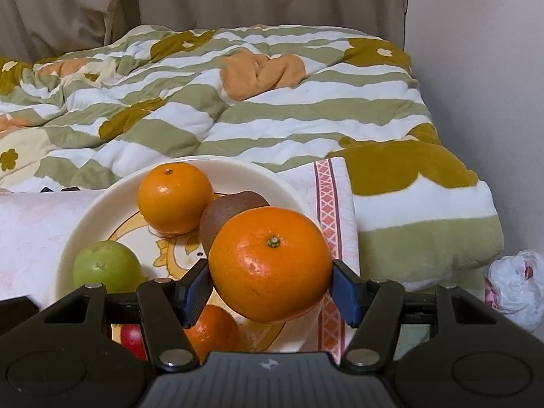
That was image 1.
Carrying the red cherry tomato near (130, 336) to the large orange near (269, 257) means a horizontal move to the right in the frame.
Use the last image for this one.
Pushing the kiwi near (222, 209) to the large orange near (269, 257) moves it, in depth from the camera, closer
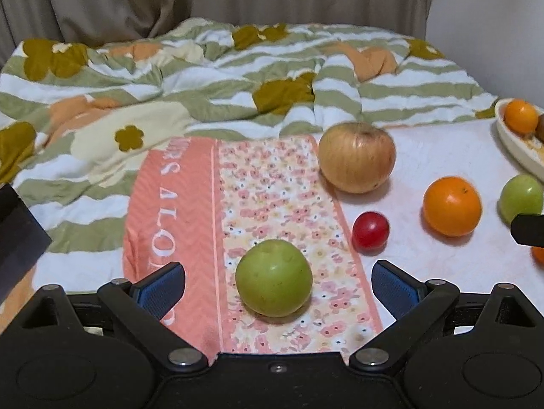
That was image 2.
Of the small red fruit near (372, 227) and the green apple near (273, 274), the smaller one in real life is the small red fruit.
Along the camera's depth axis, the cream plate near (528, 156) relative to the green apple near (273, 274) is farther.
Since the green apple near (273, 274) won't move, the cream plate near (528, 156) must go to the left in the image to meet it.
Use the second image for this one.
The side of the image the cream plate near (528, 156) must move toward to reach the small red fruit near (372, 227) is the left.
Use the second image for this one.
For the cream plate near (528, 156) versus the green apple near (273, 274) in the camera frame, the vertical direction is up.
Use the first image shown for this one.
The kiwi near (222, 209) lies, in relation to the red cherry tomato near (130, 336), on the right side of it in the image.
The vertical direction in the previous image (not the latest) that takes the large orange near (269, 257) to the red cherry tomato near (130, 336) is down.
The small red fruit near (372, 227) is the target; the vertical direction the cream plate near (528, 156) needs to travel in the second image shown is down.
